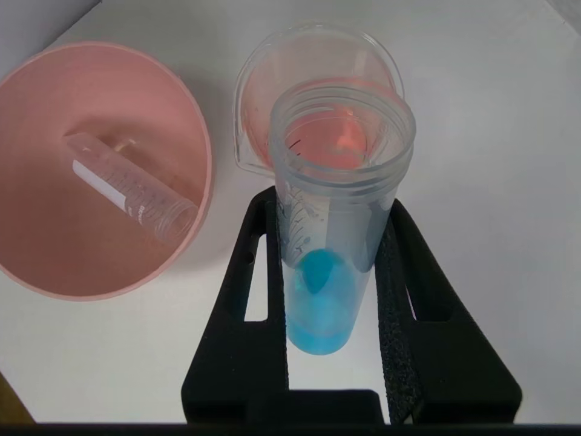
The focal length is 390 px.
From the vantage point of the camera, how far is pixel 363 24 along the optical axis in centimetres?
29.2

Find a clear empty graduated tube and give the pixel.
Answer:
(128, 187)

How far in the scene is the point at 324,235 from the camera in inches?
4.06

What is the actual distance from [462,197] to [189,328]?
223mm

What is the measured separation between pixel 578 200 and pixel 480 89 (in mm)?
104

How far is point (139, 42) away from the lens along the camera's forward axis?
30.4 centimetres

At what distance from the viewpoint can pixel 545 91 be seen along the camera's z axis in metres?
0.280

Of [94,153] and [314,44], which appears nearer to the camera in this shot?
[314,44]

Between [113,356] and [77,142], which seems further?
[113,356]

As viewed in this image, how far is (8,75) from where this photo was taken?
0.226m

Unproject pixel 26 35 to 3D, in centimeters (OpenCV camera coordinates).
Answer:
(-19.8, -13.7, 28.9)

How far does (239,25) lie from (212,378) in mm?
291

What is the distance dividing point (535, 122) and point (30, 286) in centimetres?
34.6

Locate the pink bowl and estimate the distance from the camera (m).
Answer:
(28, 242), 0.243 m

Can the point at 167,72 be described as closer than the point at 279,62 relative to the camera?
No

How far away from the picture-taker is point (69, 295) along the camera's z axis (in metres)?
0.217

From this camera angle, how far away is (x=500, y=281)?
0.906ft

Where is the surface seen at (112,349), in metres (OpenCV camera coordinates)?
(-0.136, 0.100, 0.297)

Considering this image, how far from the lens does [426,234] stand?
28.2 centimetres
